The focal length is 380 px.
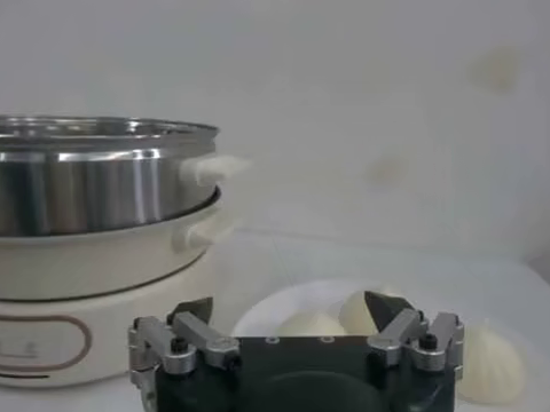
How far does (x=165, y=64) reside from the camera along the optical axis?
71.0cm

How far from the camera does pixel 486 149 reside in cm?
63.7

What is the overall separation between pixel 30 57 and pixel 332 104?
56.7 centimetres

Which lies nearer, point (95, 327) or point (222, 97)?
point (95, 327)

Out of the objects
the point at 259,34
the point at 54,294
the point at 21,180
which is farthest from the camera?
the point at 259,34

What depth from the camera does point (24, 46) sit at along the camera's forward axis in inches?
27.34

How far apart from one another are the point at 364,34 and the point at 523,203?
0.393 metres

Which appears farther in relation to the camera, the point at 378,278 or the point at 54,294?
the point at 378,278

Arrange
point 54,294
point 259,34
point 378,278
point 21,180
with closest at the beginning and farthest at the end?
point 21,180, point 54,294, point 378,278, point 259,34

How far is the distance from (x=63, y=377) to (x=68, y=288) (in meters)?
0.086

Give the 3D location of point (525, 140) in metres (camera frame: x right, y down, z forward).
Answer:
(0.414, -0.109, 0.623)

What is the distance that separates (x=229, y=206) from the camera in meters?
0.748

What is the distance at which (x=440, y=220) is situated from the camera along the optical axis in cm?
67.6

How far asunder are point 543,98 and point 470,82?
11.6cm

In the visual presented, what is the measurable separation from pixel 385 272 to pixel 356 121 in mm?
265

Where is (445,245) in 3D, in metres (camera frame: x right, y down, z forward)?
(0.310, 0.072, 0.685)

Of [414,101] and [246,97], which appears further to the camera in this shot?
[246,97]

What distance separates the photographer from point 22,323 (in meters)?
0.297

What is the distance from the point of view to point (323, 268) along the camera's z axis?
61.3 centimetres

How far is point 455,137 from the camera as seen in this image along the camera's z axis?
0.642 metres

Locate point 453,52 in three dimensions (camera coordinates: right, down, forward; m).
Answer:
(0.288, -0.249, 0.614)

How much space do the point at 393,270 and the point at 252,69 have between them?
43.3 centimetres

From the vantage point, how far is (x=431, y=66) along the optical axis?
2.050 ft
